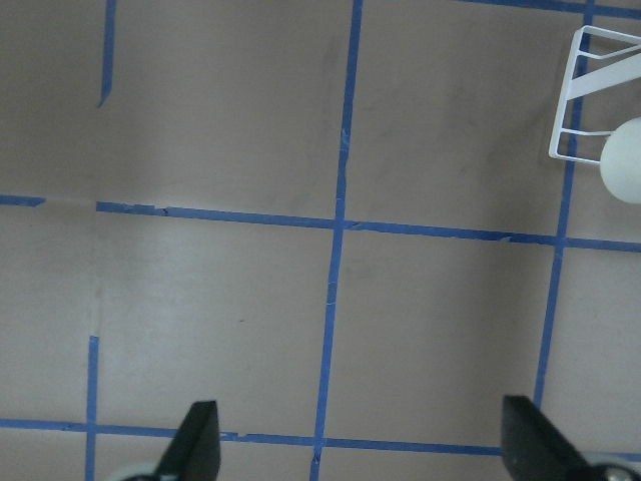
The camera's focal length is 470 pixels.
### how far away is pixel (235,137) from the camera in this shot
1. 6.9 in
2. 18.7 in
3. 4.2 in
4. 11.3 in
2

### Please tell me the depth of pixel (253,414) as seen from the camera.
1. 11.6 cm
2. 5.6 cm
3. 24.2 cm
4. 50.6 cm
4

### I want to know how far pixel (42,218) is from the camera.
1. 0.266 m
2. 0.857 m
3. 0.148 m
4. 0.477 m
4

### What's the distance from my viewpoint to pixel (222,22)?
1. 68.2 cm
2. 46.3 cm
2

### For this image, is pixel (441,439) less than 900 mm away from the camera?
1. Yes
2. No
1

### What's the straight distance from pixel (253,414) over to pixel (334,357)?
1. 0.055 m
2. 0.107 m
2

